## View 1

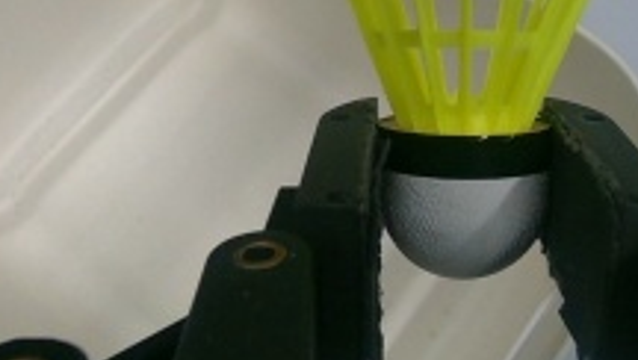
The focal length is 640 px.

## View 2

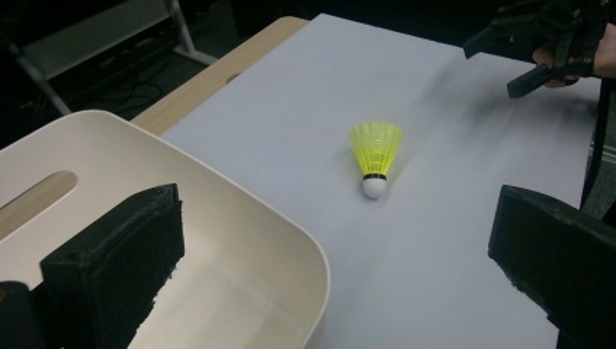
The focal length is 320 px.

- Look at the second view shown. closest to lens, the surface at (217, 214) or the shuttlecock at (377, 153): The surface at (217, 214).
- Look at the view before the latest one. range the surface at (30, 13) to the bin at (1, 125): 0.058 m.
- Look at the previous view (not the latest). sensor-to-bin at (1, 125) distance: 0.324 m.
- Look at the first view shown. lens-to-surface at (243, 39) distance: 0.337 m.
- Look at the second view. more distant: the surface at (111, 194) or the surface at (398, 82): The surface at (398, 82).
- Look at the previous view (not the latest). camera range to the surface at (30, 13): 0.298 m.
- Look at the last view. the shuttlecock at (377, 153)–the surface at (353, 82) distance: 0.204 m.
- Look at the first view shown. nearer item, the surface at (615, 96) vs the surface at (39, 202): The surface at (615, 96).
